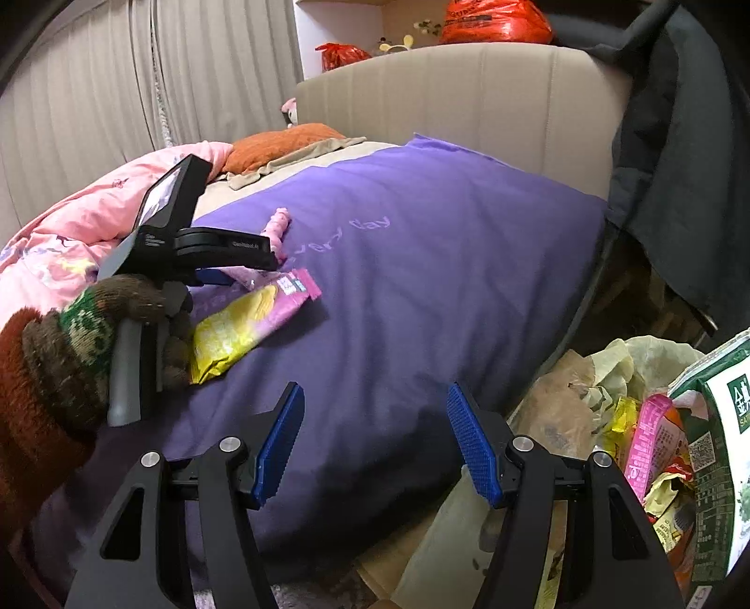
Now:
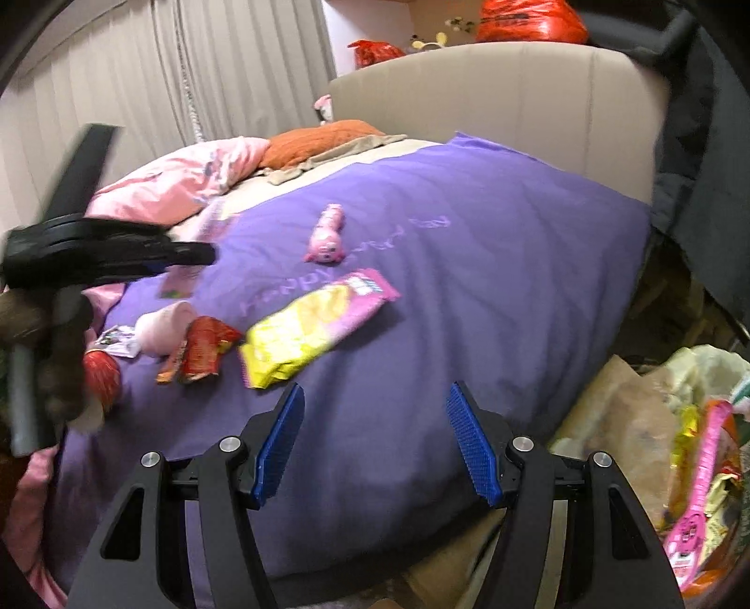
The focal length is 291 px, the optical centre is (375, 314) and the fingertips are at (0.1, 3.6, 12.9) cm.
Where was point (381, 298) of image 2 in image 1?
[304, 297]
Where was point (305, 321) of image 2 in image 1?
[237, 321]
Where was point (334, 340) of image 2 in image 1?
[259, 338]
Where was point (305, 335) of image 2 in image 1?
[237, 333]
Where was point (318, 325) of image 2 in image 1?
[248, 324]
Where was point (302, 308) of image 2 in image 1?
[235, 309]
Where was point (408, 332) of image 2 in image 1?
[332, 330]
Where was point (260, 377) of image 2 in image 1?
[198, 374]
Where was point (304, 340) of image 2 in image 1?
[236, 339]
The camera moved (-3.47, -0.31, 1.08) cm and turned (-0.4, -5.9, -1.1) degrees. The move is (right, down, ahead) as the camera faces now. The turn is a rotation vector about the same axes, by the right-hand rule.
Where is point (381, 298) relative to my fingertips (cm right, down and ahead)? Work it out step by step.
Match in image 1: (304, 297)
Lens distortion: small
Without the rotation = (304, 297) rotated by (0.4, 5.9, 1.1) degrees = (335, 294)
Parallax in x = 335 − 381 = -46 px
Pixels from centre = 335 − 375 = -40 px
Depth = (focal length × move right − pixels from centre × move ahead) / parallax = (291 × (-3.47) − (-40) × 1.08) / (-46) = (-1009.77 − (-43.2)) / (-46) = -966.57 / (-46) = 21.0 cm
Right of the camera = (x − centre x) × depth / focal length = (381 − 375) × 21.0 / 291 = 0.4 cm
Down from the camera = (y − centre y) × depth / focal length = (298 − 314) × 21.0 / 291 = -1.2 cm
Offset = (right, down, depth) − fingertips = (0.4, -1.2, 21.0) − (0.1, 3.6, 12.9) = (0.3, -4.8, 8.1) cm
Is that point where the fingertips would close? no
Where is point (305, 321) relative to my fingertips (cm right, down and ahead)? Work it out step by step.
Match in image 1: (237, 321)
Lens distortion: too large to triangulate
Depth by eye ≈ 21.5 cm
Right of the camera = (x − centre x) × depth / focal length = (305 − 375) × 21.5 / 291 = -5.2 cm
Down from the camera = (y − centre y) × depth / focal length = (321 − 314) × 21.5 / 291 = 0.5 cm
Offset = (right, down, depth) − fingertips = (-5.2, 0.5, 21.5) − (0.1, 3.6, 12.9) = (-5.3, -3.1, 8.6) cm
Is that point where the fingertips would close? no
